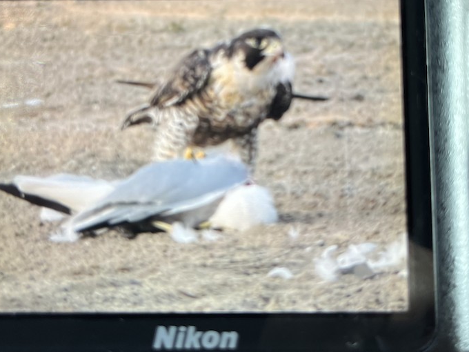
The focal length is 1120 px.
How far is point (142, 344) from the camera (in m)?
0.17
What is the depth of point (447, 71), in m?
0.17
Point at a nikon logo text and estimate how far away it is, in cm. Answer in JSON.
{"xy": [193, 338], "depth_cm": 16.8}
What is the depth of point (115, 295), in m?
0.17
